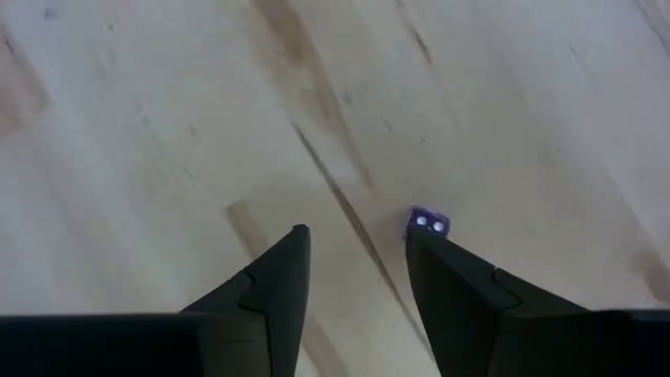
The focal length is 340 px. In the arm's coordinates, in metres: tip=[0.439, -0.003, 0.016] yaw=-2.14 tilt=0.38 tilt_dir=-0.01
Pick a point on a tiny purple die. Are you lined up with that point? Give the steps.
Tiny purple die: at (436, 219)
Where the gripper would land: (373, 233)
Error right in the picture ≈ 0.023 m
Error up in the picture ≈ 0.006 m
Picture right, in the arm's axes = (cos(yaw), sin(yaw)) = (cos(-2.14), sin(-2.14)) = (-0.539, -0.842)
Picture up, in the arm's axes = (-sin(yaw), cos(yaw)) = (0.842, -0.539)
Move = error right * picture right + error up * picture up = 0.023 * (-0.539, -0.842) + 0.006 * (0.842, -0.539) = (-0.007, -0.023) m
New position = tip + move = (0.439, -0.003) + (-0.007, -0.023) = (0.432, -0.026) m
Length of the move = sqrt((-0.007)^2 + (-0.023)^2) = 0.024 m
Lined up (within 0.02 m)? 0.024 >= 0.02, so no
